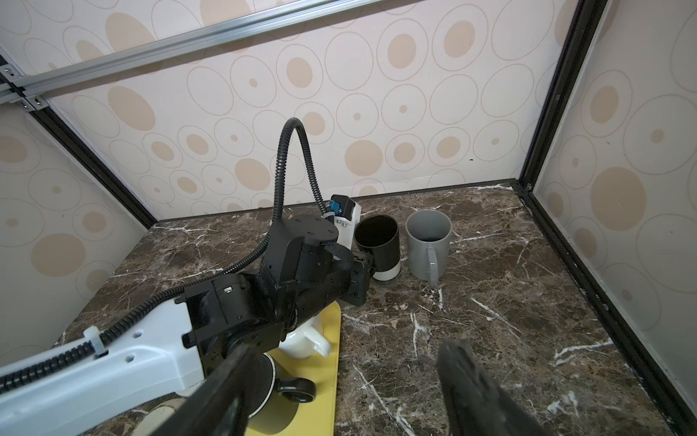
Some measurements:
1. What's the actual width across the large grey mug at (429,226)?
0.071 m.
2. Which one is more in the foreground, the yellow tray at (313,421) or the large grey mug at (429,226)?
The yellow tray.
